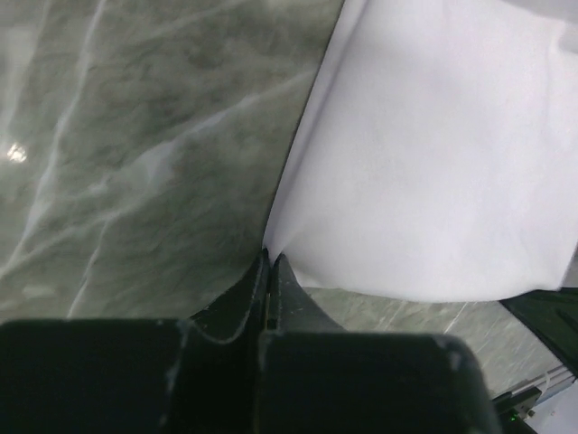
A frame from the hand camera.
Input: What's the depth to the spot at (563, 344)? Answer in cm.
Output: Approximately 24.1 cm.
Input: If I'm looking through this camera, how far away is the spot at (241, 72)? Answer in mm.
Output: Close to 114 mm.
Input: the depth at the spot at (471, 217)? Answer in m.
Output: Approximately 0.188 m.
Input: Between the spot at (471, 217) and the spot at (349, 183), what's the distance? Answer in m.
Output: About 0.083 m, straight-line.
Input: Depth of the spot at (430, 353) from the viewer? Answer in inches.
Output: The spot at (430, 353) sits about 1.3 in away.
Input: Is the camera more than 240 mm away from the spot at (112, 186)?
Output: Nope.
